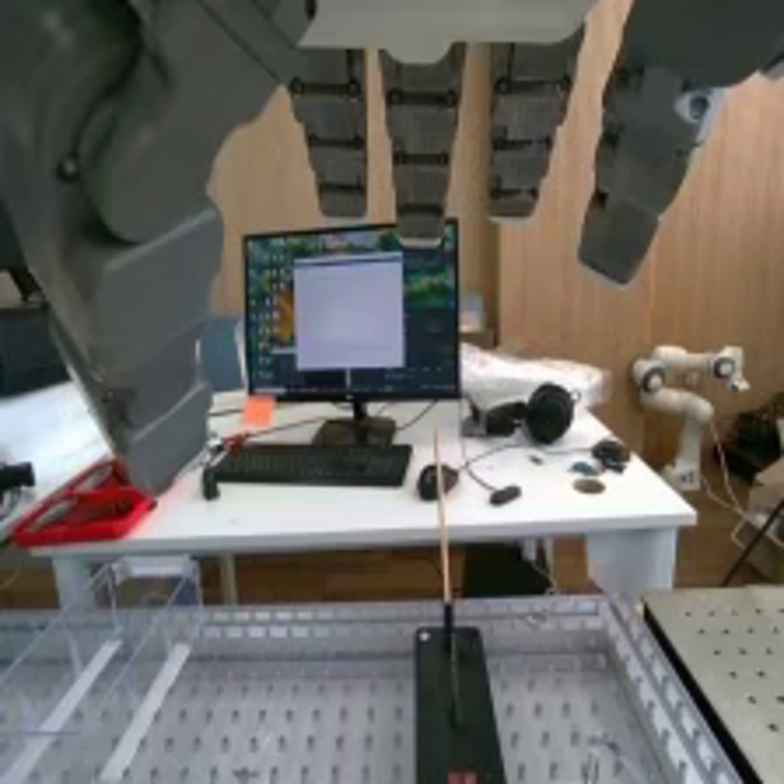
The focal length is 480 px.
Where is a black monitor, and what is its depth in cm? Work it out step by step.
Position in the image: (358, 316)
Opposite edges: (246, 330), (456, 330)
Span in pixels = 456 - 246 = 210 px
Actual span ≈ 53.6 cm
Depth = focal length · actual span / span in pixels = 480 · 53.6 / 210 = 122.5 cm
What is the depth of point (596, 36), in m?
2.488
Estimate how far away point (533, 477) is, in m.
0.983
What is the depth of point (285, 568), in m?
2.130
